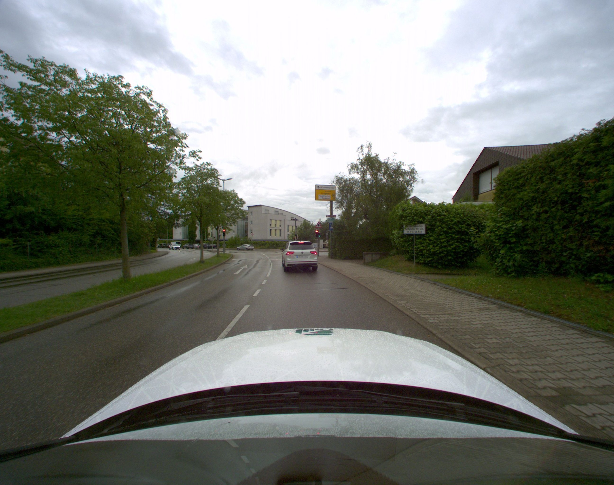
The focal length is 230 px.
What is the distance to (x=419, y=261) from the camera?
1054 cm

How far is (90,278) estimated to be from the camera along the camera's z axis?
11061mm

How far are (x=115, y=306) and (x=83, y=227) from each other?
19909 millimetres

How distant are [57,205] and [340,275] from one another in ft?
73.5

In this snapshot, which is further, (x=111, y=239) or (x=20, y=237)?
(x=111, y=239)

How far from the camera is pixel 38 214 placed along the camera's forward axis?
603 inches

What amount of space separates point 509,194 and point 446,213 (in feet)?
11.3

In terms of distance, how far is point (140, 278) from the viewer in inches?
312

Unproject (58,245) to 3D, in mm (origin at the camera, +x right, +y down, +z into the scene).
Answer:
(-17812, 298, 16184)

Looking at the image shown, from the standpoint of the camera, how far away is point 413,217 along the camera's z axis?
1022 centimetres

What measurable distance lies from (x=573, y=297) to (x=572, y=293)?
12 cm

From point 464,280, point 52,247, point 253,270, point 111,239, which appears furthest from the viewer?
point 111,239

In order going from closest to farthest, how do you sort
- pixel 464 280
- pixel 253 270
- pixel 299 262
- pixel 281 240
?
pixel 464 280 < pixel 299 262 < pixel 253 270 < pixel 281 240

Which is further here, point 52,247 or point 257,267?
point 52,247

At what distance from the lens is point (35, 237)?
15699 millimetres

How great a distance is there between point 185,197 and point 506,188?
45.8ft

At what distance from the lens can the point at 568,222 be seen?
506 cm

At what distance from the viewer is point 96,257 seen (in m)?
20.1

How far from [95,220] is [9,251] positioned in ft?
19.7

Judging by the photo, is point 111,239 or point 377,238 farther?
point 111,239

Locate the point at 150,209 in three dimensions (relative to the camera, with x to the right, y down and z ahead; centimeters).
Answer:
(-587, -115, 841)

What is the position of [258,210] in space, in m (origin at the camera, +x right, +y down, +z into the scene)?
(-15.81, -9.17, 68.73)

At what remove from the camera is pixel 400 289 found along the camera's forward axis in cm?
700
